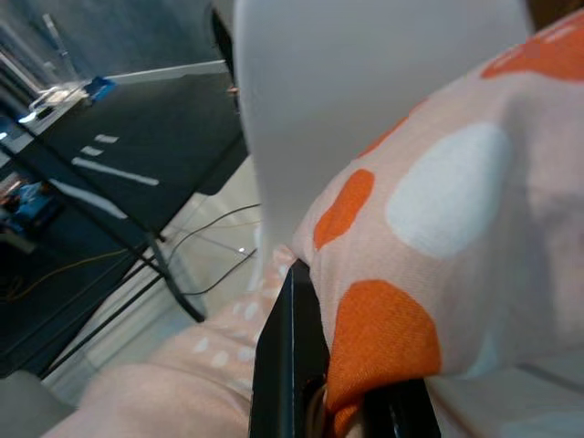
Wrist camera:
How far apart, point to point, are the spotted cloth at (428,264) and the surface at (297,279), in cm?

~3 cm.

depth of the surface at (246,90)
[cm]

~49 cm.

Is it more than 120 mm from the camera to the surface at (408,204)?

No.

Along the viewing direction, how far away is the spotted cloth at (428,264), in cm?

~6 cm.

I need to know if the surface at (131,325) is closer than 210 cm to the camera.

Yes.

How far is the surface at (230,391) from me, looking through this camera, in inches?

~4 in.

